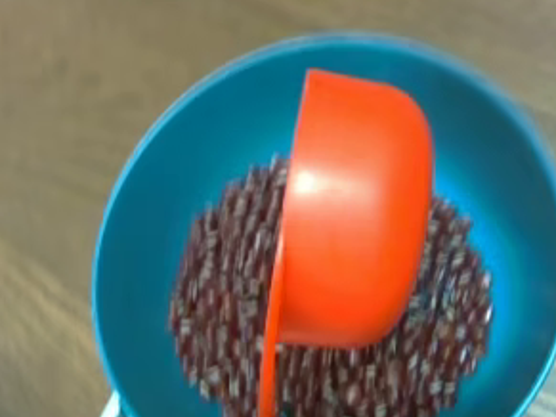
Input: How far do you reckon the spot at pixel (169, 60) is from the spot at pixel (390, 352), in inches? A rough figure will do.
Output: Roughly 9 in.
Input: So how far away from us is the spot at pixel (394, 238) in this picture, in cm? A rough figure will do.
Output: Roughly 13 cm.
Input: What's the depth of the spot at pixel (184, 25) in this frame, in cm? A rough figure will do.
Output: Roughly 40 cm.
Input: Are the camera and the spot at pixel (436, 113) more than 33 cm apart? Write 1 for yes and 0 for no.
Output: 0
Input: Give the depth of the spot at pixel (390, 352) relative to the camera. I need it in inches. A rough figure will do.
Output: Roughly 10 in.
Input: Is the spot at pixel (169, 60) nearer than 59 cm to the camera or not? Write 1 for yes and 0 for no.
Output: 1
